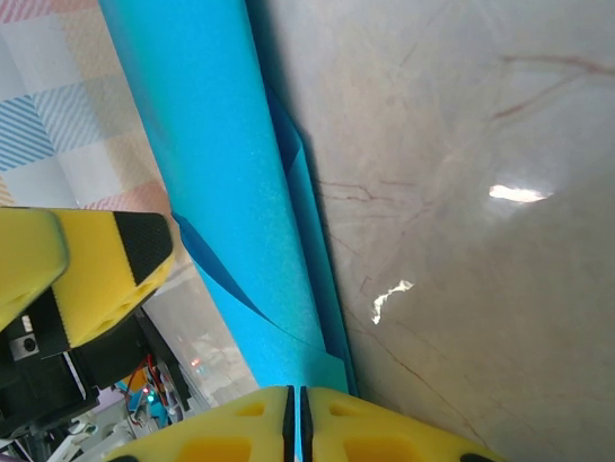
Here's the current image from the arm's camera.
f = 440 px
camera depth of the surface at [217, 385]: 0.245 m
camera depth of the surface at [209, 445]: 0.069 m
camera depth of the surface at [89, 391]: 0.405 m
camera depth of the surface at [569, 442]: 0.051 m
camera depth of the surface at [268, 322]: 0.102 m
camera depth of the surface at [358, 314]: 0.079 m
